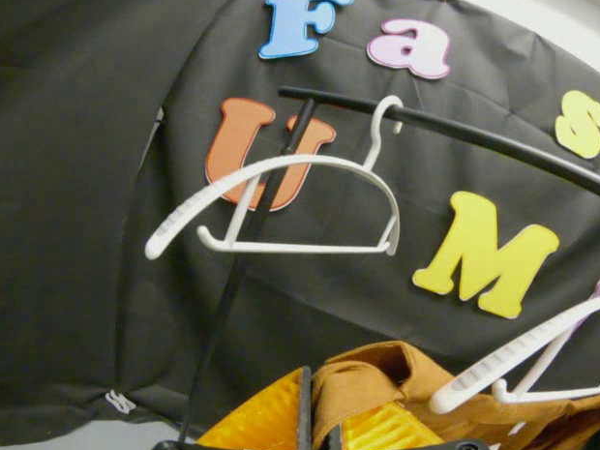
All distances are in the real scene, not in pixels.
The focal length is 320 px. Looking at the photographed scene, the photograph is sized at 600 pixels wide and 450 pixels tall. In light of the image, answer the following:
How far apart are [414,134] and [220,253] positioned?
1.973 ft

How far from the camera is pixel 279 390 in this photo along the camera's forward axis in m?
0.11

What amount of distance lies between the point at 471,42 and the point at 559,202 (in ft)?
1.89

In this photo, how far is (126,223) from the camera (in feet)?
2.67

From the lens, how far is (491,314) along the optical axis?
0.68 meters

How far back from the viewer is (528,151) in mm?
193

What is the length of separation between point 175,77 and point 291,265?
0.68 m

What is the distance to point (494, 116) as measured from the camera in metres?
0.65

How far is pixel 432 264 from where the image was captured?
70.5 cm

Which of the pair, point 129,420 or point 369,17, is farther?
point 129,420

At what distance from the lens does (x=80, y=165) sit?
613 mm

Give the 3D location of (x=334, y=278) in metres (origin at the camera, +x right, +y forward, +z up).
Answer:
(0.083, 0.744, -0.148)

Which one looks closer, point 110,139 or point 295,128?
point 295,128

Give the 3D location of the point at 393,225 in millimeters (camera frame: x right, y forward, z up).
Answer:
(134, 429, 0)

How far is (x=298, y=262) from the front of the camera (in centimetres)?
75.4

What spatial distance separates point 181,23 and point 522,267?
1.20 meters

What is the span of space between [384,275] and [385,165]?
30.7cm

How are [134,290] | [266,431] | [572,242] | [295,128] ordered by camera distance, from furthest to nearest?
[134,290] → [572,242] → [295,128] → [266,431]

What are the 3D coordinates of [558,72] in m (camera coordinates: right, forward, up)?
(0.761, 0.569, 0.541)

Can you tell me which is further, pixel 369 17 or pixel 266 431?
pixel 369 17

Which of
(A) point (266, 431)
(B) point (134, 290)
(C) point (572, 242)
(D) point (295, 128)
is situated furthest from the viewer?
(B) point (134, 290)

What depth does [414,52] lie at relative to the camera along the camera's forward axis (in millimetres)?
678

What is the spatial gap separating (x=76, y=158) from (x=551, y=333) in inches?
33.98
